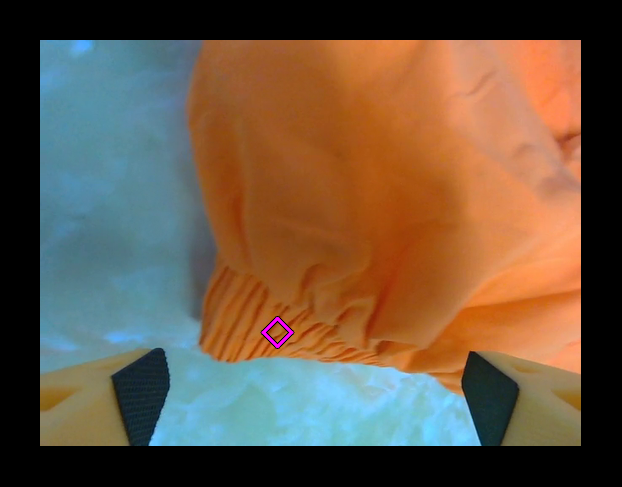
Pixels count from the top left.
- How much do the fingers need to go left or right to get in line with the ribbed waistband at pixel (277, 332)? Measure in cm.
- Laterally, the ribbed waistband at pixel (277, 332) lies away from the gripper tips by 1.5 cm to the left.
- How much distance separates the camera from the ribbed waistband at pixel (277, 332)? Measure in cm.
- From where the picture was taken, the ribbed waistband at pixel (277, 332) is about 13.1 cm away.
